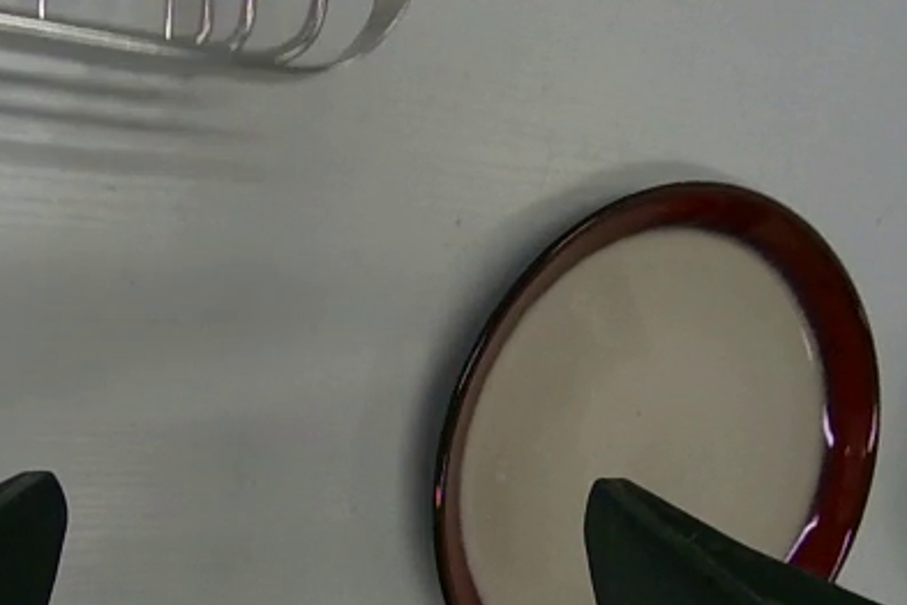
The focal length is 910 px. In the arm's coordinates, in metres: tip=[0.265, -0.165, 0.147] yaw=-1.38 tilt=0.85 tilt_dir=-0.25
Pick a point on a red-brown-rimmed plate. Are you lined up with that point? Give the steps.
Red-brown-rimmed plate: at (681, 349)
Going straight down, the gripper lands at: (150, 396)
Error right in the image ≈ 0.198 m
Error up in the image ≈ 0.008 m
Image right, in the arm's axes = (cos(yaw), sin(yaw)) = (cos(-1.38), sin(-1.38)) = (0.190, -0.982)
Image up, in the arm's axes = (-sin(yaw), cos(yaw)) = (0.982, 0.190)
Move = error right × image right + error up × image up = 0.198 × (0.190, -0.982) + 0.008 × (0.982, 0.190) = (0.045, -0.193) m
Target = tip + move = (0.265, -0.165) + (0.045, -0.193) = (0.310, -0.358) m
Distance to move = √(0.045² + (-0.193)²) = 0.198 m
Lined up (within 0.02 m)? 0.198 ≥ 0.02, so no
